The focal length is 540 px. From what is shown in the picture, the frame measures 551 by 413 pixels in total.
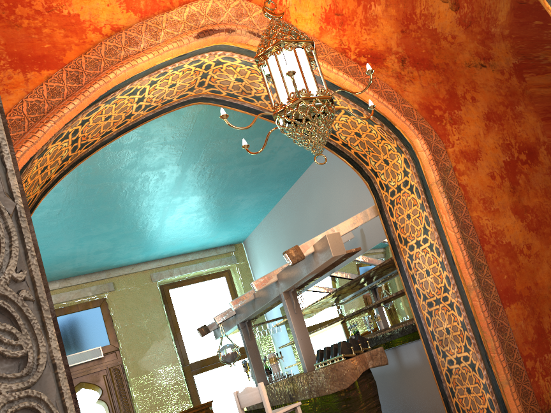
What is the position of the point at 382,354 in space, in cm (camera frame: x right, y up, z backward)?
(121, -170, -605)

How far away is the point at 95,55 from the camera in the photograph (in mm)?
4892

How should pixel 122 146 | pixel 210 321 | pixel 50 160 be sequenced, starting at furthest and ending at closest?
pixel 210 321, pixel 122 146, pixel 50 160

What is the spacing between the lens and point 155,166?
780 cm

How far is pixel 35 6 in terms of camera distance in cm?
480

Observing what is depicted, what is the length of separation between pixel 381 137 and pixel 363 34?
1.10 metres

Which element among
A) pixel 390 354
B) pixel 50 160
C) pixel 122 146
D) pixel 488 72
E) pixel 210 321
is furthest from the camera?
pixel 210 321

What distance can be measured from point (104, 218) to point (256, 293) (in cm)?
263

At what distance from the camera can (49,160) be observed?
5.02m

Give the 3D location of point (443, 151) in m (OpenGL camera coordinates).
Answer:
(1.78, 0.62, -5.76)

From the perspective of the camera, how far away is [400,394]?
787cm

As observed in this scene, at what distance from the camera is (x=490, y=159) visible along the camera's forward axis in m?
5.97

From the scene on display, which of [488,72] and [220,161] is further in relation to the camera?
[220,161]

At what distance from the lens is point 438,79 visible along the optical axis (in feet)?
20.1

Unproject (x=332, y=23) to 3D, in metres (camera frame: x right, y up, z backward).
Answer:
(0.55, 1.87, -5.77)

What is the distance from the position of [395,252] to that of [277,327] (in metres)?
5.07

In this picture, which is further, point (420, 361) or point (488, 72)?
point (420, 361)

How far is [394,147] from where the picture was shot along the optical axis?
596cm

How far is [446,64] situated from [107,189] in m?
4.77

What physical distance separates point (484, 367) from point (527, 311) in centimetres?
80

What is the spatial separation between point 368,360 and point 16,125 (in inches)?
154

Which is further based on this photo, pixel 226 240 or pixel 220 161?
pixel 226 240

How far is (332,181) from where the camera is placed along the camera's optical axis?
8.76 meters
